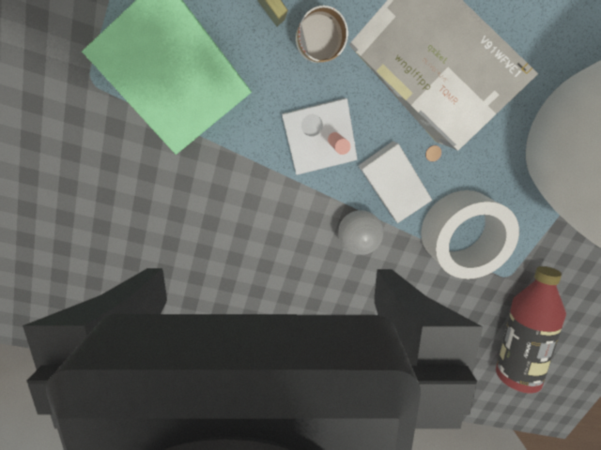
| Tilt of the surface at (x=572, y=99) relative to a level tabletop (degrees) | 77 |
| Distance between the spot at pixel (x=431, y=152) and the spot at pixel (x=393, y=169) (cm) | 6 |
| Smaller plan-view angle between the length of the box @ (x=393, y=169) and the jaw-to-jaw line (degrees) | 54 |
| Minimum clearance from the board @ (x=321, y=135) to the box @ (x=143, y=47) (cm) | 4 |
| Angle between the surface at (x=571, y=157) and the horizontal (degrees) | 82 |
